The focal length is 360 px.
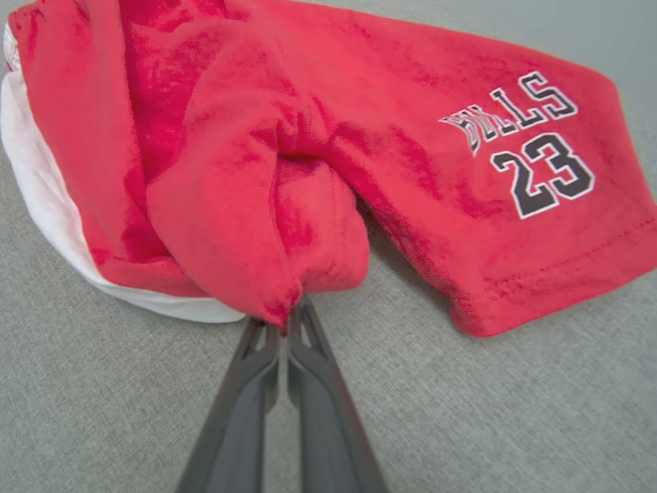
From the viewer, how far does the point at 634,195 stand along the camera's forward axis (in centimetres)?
15.5

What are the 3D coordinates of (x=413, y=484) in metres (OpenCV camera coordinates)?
(0.030, 0.084, 0.130)

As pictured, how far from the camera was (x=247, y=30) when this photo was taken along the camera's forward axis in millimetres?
126

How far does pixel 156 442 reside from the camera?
0.129 metres

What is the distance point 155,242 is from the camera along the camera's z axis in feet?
0.379

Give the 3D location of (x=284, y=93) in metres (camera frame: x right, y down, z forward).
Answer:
(-0.016, -0.054, 0.122)

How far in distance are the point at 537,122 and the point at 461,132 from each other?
0.036 metres

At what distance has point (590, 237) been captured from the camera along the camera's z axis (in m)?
0.153

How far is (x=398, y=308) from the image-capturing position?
0.526 feet

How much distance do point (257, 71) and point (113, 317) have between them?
0.397 feet

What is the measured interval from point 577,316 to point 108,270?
196 millimetres

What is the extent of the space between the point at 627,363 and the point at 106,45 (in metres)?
0.254

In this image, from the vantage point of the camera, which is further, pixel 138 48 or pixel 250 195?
pixel 138 48

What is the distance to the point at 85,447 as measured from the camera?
0.126m

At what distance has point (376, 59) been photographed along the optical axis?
0.561 ft

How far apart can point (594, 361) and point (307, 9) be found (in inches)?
8.29

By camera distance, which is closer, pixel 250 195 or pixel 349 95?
pixel 250 195

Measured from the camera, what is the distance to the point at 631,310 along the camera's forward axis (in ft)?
0.586

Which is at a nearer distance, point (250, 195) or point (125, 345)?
point (250, 195)

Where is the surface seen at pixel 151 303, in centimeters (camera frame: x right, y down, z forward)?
(-7.5, 2.4, 14.2)

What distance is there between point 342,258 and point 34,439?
0.468ft
